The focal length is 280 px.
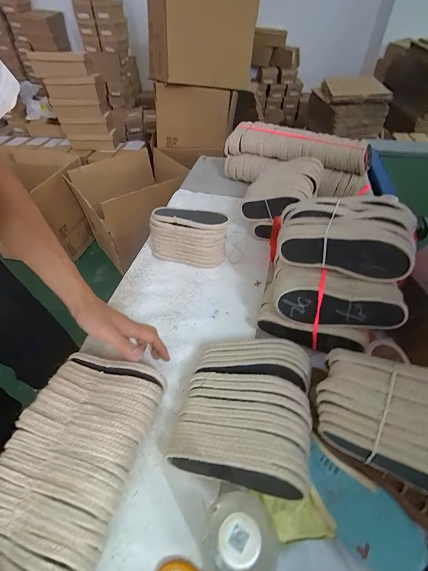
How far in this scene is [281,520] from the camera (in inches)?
12.48

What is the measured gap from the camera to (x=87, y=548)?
11.06 inches

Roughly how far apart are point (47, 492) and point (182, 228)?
455 mm

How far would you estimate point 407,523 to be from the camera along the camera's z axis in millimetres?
291

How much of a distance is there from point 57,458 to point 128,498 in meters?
0.11

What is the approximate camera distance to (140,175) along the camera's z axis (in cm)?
155.9

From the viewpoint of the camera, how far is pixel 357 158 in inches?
29.32

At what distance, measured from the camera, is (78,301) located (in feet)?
1.29

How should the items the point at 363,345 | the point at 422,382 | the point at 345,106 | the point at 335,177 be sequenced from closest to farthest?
the point at 422,382 → the point at 363,345 → the point at 335,177 → the point at 345,106

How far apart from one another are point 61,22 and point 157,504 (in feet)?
9.42

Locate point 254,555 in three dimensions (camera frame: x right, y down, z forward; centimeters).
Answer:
(2.8, 18.8, 19.4)

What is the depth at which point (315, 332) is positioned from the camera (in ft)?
1.44

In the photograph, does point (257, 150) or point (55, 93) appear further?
point (55, 93)

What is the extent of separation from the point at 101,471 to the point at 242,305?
13.74 inches

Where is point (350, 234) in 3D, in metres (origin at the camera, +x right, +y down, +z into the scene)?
(0.182, -0.068, 0.373)

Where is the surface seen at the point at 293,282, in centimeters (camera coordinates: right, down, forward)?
(12.6, -0.5, 44.2)

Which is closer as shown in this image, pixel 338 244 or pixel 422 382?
pixel 422 382

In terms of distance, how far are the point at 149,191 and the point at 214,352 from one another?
1298 mm

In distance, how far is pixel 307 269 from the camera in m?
0.43

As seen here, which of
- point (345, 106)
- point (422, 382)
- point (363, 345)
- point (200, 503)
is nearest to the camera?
point (422, 382)

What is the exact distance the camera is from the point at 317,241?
1.304 feet

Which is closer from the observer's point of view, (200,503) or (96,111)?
(200,503)

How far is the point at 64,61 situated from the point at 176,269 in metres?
1.42
